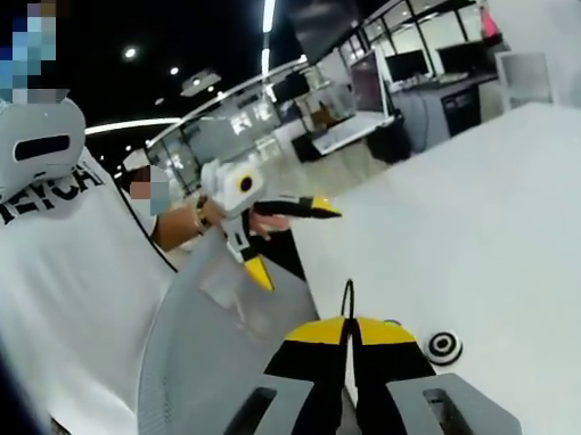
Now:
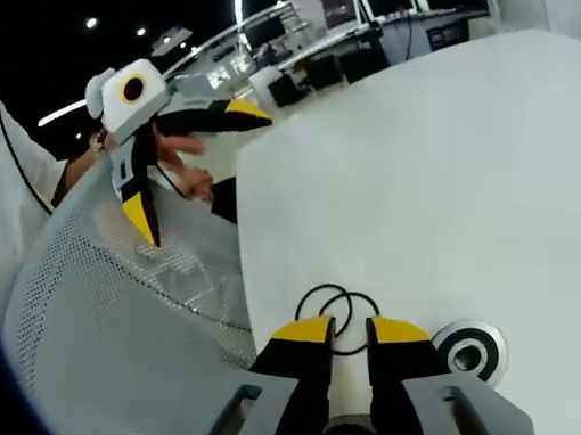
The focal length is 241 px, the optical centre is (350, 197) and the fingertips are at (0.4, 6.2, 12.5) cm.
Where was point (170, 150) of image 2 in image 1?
[259, 224]
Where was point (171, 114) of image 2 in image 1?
[269, 202]
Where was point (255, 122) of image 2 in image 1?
[329, 214]
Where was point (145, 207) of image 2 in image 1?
[264, 267]
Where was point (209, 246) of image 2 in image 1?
[293, 296]
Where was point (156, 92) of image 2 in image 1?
[259, 186]
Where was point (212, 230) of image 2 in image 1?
[294, 285]
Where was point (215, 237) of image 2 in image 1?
[296, 290]
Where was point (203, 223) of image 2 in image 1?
[288, 280]
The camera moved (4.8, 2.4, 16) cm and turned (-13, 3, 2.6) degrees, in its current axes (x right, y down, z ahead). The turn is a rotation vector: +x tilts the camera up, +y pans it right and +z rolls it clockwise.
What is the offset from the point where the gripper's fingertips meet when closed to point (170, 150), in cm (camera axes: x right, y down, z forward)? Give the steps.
Match in image 1: (259, 224)
Lens distortion: too large to triangulate
Depth by eye ≈ 21.0 cm
Right of the camera ≈ -20.1 cm
Down from the camera ≈ -5.2 cm
From the fingertips = (right, down, depth) - fingertips = (-20.1, -5.2, 21.0) - (0.4, 6.2, 12.5) = (-20.5, -11.4, 8.5) cm
Between the fingers? no
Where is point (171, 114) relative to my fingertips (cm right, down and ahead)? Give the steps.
Match in image 1: (269, 202)
Lens distortion: too large to triangulate
Depth by eye ≈ 18.0 cm
Right of the camera ≈ -17.8 cm
Down from the camera ≈ -8.3 cm
From the fingertips = (right, down, depth) - fingertips = (-17.8, -8.3, 18.0) - (0.4, 6.2, 12.5) = (-18.2, -14.5, 5.5) cm
Between the fingers? no
